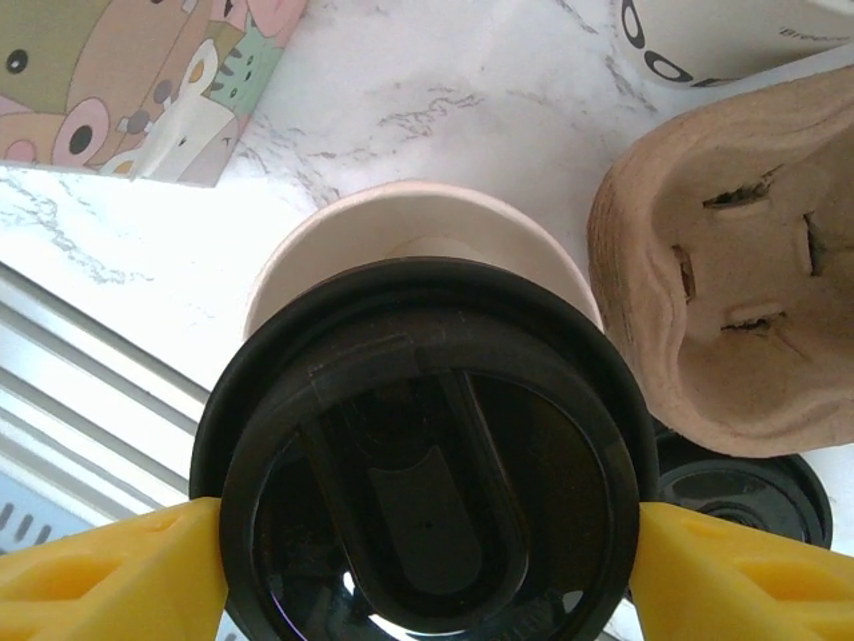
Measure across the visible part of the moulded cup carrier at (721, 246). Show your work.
Actual size ≈ 10.0 cm
Opposite edges: (721, 100), (721, 452)
Size in the image = 452 − 100 = 352 px
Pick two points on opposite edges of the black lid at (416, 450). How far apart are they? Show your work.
Actual size ≈ 8.3 cm
Opposite edges: (195, 450), (653, 450)
Size in the image = 653 − 195 = 458 px
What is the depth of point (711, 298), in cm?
18.9
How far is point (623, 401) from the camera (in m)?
0.096
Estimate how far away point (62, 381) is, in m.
0.250
